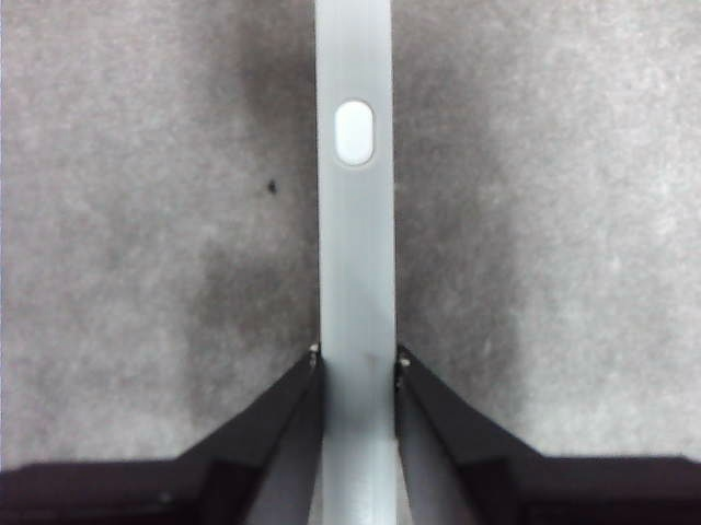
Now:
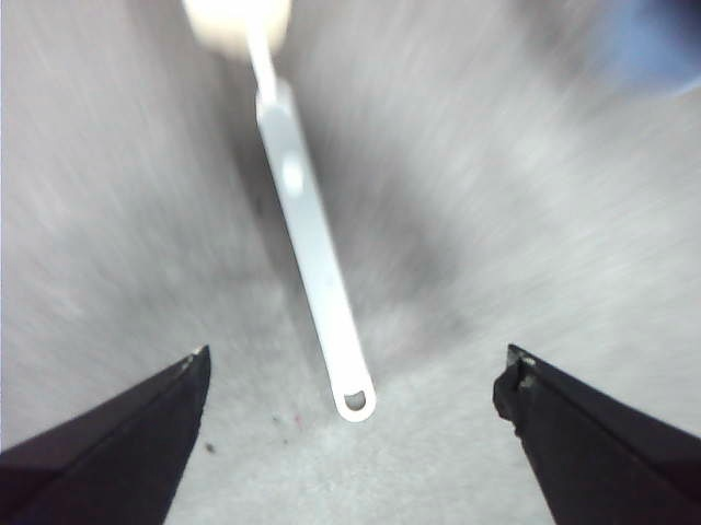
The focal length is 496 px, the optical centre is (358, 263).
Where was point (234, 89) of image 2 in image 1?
out of view
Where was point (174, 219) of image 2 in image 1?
[120, 175]
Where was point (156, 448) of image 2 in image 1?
on the gripper
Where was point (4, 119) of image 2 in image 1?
out of view
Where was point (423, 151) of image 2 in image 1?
[588, 156]
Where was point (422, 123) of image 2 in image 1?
[599, 103]
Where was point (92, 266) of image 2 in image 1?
out of view
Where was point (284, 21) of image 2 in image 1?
out of view
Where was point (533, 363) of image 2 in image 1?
on the gripper
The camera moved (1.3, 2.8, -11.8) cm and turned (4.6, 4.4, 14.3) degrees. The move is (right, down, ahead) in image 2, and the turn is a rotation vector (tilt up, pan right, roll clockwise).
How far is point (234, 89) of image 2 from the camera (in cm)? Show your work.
In image 1: out of view, so can't triangulate
Depth ≈ 27.4 cm
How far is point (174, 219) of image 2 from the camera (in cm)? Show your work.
In image 1: (120, 175)
Lens distortion: small
Without the rotation = (120, 175) rotated by (-4.6, -4.4, -14.3) degrees = (63, 281)
Shift in x = 63 − 174 = -111 px
Pixels from centre = 63 − 358 = -295 px
Depth = (focal length × move right − pixels from centre × move ahead) / shift = (496 × 1.3 − (-295) × (-11.8)) / (-111) = (644.8 − 3481) / (-111) = -2836.2 / (-111) = 25.6 cm
